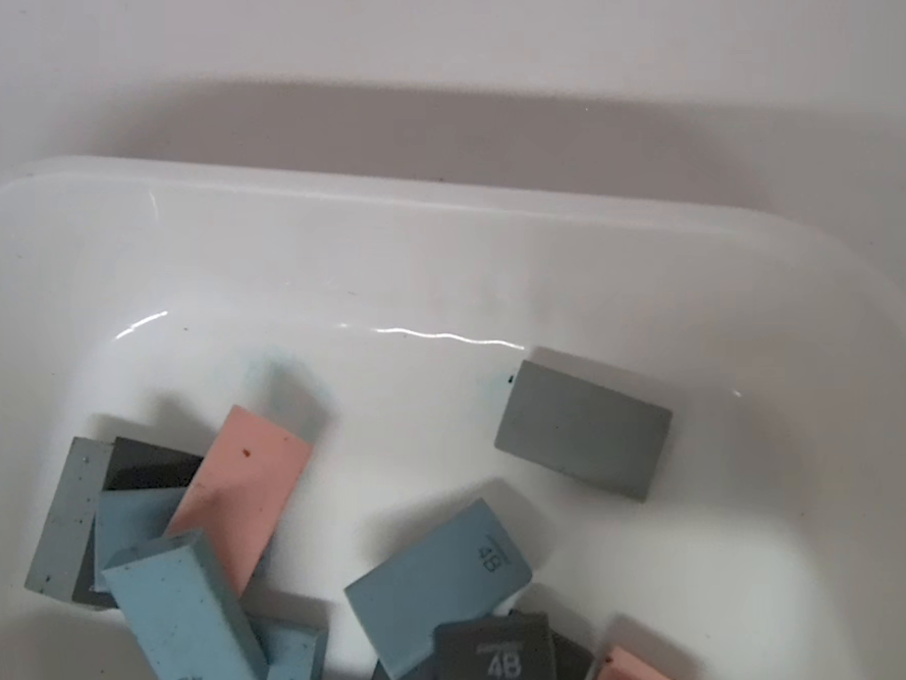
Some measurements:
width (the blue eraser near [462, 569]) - 0.9 inches
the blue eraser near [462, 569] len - 1.7 inches
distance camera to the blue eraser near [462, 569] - 7.2 inches
